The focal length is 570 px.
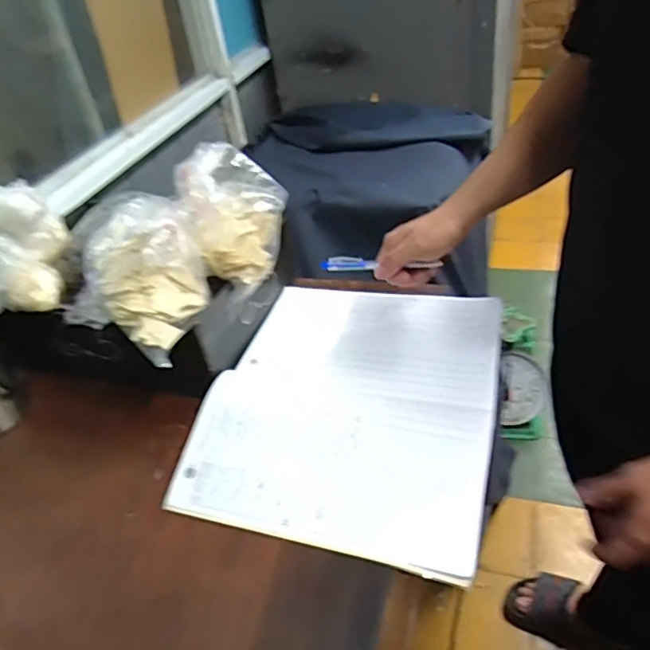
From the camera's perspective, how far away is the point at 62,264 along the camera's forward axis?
66.5cm

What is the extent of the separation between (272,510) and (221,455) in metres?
0.08

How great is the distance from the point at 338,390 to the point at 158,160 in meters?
0.72

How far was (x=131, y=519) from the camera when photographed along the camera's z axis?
21.64 inches

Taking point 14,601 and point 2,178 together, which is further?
point 2,178

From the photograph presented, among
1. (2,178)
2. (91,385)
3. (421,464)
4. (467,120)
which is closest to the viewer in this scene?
(421,464)

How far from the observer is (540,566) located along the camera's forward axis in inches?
47.11

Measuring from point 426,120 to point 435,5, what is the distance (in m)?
0.25

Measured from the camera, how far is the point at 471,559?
0.48 metres

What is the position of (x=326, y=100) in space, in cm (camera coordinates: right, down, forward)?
(0.3, -60.5, 153.4)

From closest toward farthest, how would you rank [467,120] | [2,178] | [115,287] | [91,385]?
[115,287] → [91,385] → [467,120] → [2,178]

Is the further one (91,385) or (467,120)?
(467,120)

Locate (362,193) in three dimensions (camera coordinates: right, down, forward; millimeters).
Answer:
(74, -265, 1142)

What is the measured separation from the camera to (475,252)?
127.4 cm

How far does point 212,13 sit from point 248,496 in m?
1.05

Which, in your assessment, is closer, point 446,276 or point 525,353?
point 446,276

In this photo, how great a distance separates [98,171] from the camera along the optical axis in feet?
3.06

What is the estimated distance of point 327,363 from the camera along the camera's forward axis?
2.144 feet

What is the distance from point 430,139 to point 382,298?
742mm

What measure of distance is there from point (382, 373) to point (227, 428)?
7.20 inches

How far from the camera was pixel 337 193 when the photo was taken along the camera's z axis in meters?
1.15

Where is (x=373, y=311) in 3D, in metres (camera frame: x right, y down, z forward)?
(0.064, -0.017, 0.738)

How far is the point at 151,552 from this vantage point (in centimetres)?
52.0
